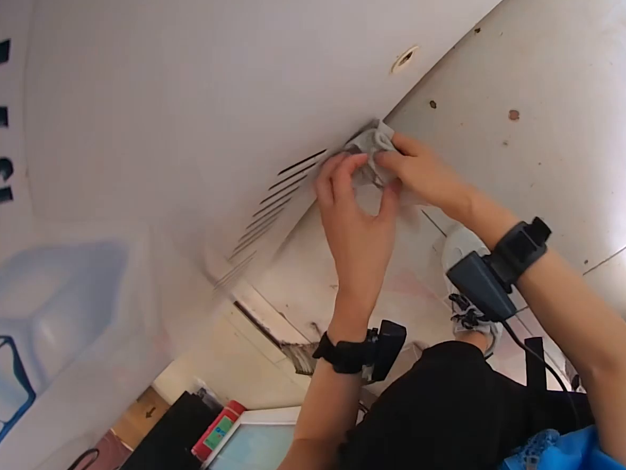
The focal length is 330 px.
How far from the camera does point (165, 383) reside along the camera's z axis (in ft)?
6.01

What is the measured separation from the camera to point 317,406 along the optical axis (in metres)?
0.31

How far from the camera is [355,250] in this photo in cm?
32.3

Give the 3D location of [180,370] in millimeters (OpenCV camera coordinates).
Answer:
(-761, 711, 1579)

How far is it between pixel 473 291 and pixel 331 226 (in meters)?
0.16

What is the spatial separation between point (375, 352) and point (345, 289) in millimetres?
85

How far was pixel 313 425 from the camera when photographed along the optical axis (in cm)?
30.2

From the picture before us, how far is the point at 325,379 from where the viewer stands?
32.5cm

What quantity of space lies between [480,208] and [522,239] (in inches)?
1.90

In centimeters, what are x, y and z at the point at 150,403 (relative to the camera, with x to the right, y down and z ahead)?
(-164.0, 153.0, 253.3)

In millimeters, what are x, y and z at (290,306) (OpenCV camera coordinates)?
(-60, 181, 816)

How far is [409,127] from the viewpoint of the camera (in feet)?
1.48

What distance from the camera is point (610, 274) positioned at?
348mm

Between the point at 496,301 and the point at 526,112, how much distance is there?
276 mm

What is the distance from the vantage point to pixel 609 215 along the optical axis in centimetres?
32.4

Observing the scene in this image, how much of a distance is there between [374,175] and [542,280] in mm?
219

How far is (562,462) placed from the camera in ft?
0.45
